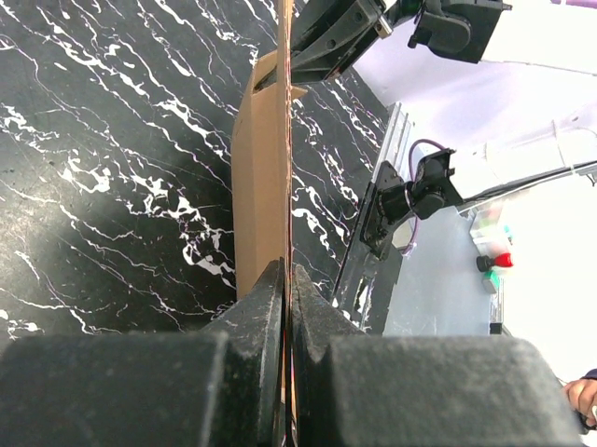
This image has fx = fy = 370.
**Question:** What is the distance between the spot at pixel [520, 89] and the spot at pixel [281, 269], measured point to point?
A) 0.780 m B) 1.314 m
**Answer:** A)

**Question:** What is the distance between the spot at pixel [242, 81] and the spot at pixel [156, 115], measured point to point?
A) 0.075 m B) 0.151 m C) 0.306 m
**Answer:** B)

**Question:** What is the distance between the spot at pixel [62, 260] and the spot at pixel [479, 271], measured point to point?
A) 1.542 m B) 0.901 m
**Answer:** B)

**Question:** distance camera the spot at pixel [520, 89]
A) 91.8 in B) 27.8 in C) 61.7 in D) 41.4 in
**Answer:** B)

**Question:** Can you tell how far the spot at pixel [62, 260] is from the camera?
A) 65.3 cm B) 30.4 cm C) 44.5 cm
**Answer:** B)

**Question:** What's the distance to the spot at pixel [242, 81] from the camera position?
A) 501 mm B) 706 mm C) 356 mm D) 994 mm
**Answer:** A)

